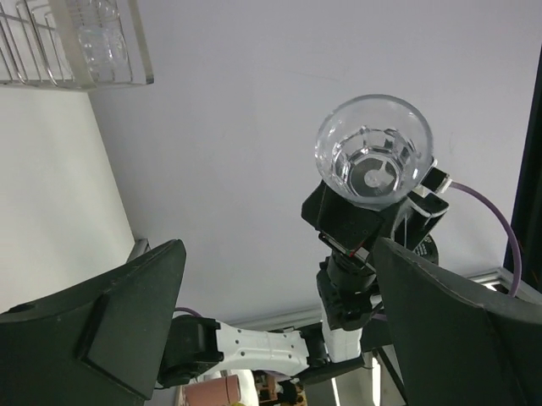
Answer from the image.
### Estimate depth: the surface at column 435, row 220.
Roughly 299 mm.

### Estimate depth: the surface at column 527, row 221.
Roughly 2328 mm.

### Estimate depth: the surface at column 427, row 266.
Roughly 104 mm.

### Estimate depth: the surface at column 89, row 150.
Roughly 525 mm.

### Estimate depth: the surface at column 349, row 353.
Roughly 572 mm.

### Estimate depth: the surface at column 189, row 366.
Roughly 447 mm.

